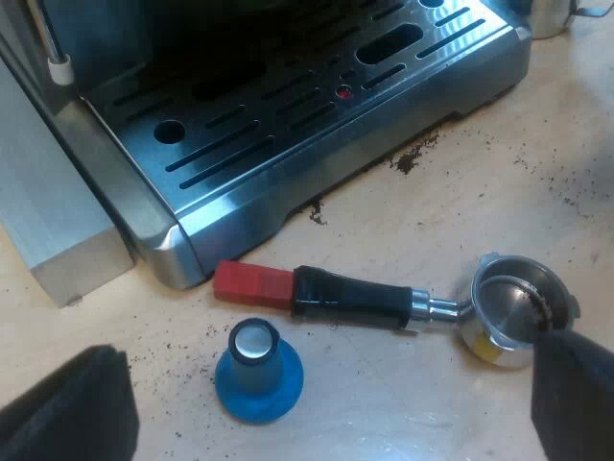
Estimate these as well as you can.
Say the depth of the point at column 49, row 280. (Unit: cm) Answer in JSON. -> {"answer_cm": 33.5}
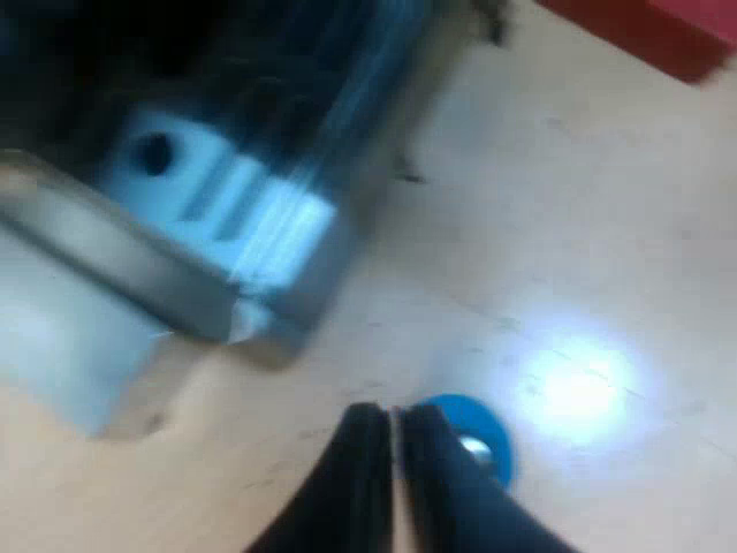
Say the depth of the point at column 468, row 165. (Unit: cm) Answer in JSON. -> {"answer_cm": 32.3}
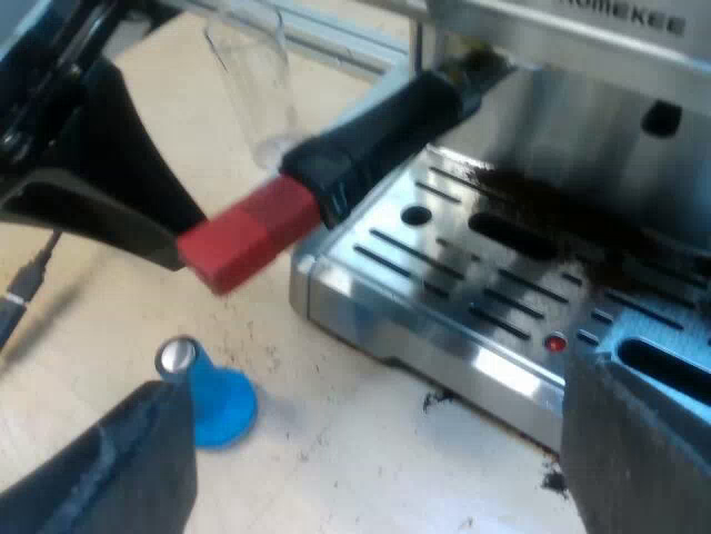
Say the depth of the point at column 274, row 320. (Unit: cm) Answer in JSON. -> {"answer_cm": 44.4}
